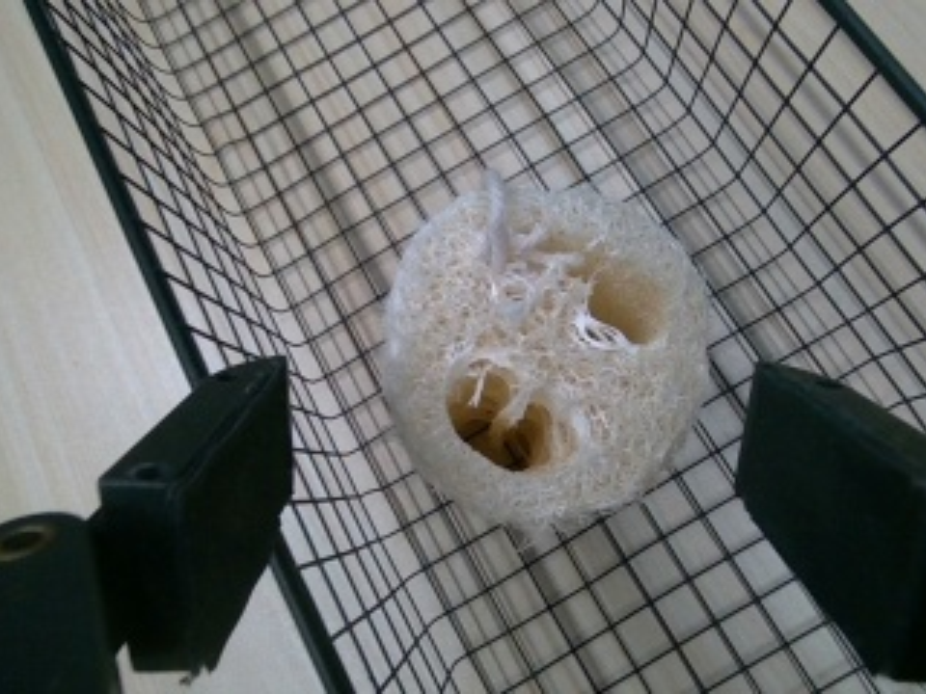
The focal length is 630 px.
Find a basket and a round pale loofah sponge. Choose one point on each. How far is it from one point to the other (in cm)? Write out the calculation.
Basket: at (293, 122), depth ≈ 22.2 cm
Round pale loofah sponge: at (545, 383), depth ≈ 11.4 cm
Difference across the image ≈ 11.2 cm
Depth difference = 22.2 - 11.4 = 10.8 cm
Distance = √(difference across the image² + depth difference²) = √(11.2² + 10.8²) = 15.6 cm
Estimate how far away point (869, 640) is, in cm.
7.2
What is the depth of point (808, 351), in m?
0.184
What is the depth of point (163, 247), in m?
0.218
